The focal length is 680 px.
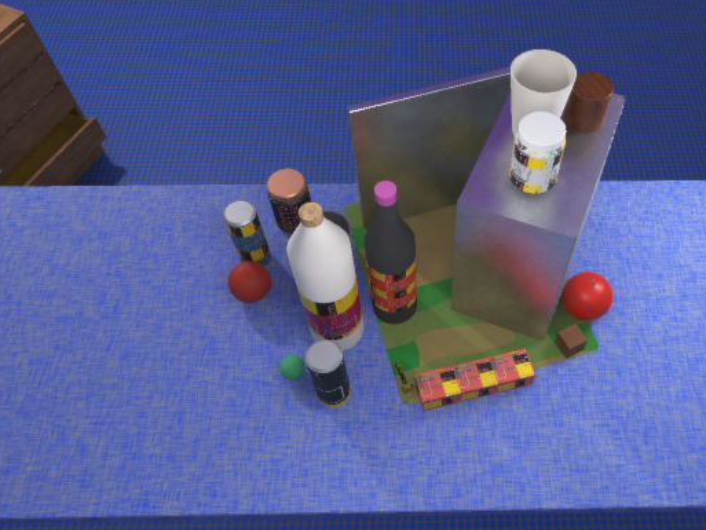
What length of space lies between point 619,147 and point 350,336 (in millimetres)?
1514

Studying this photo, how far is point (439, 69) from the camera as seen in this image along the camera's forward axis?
249.0 centimetres

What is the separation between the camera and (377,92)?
244.5 cm

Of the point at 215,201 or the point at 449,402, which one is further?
the point at 215,201

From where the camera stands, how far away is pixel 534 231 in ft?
2.908

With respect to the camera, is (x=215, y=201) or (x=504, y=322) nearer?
(x=504, y=322)

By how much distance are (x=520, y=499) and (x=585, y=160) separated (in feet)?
1.628

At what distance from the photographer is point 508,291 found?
40.33 inches

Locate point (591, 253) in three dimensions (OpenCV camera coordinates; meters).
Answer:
(0.428, -0.021, 1.185)

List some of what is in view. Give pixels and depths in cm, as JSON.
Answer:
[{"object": "can", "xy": [247, 233], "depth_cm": 114.0}, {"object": "jar", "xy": [537, 152], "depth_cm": 84.3}, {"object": "cup", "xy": [540, 77], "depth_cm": 94.0}]

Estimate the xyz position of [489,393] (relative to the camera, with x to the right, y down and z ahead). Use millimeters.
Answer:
(214, 201, 1045)

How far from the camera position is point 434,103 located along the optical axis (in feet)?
3.452

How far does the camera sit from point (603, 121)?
95.6cm

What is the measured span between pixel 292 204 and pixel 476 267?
358mm

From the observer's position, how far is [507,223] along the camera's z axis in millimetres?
899

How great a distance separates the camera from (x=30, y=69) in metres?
2.019

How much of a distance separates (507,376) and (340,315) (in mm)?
273
